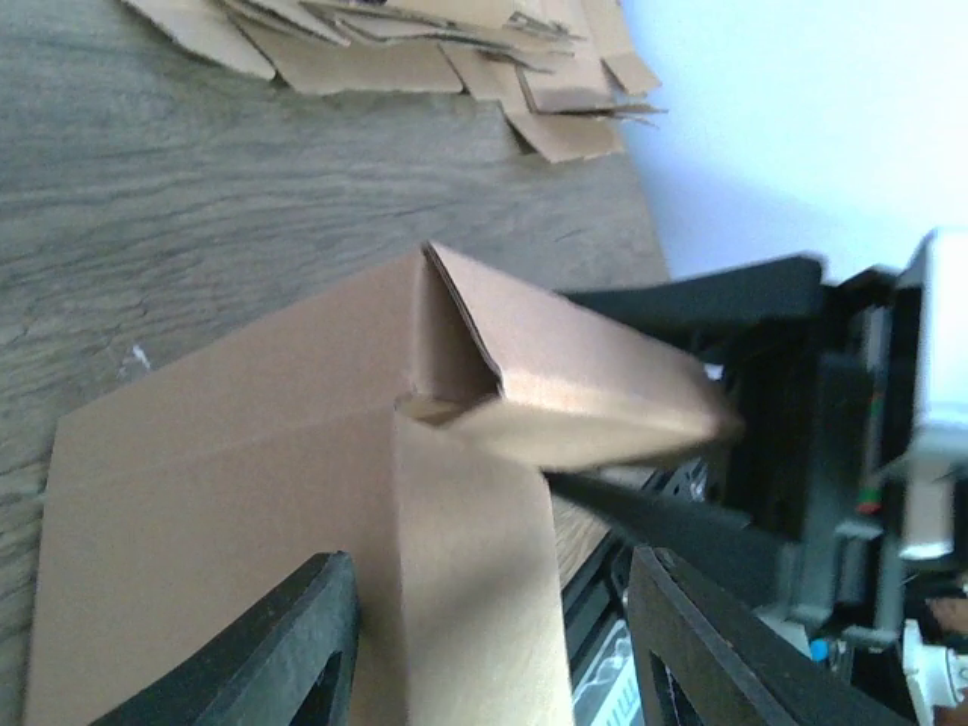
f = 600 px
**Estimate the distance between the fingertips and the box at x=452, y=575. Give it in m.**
My estimate: 0.015 meters.

